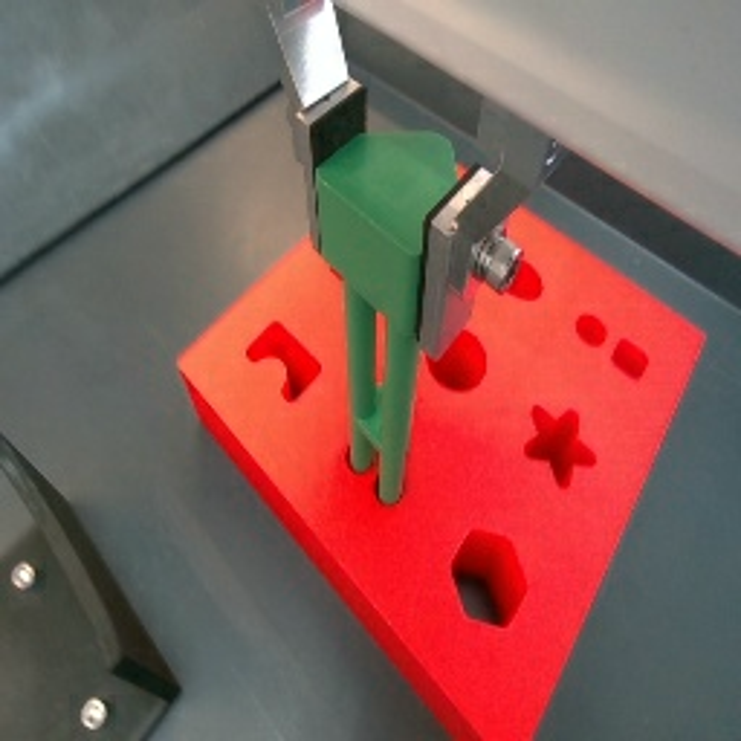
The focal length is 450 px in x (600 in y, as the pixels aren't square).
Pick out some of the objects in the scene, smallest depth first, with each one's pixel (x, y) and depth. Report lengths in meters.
black plate with screws: [76, 661]; 0.224 m
red shape sorting board: [536, 438]; 0.257 m

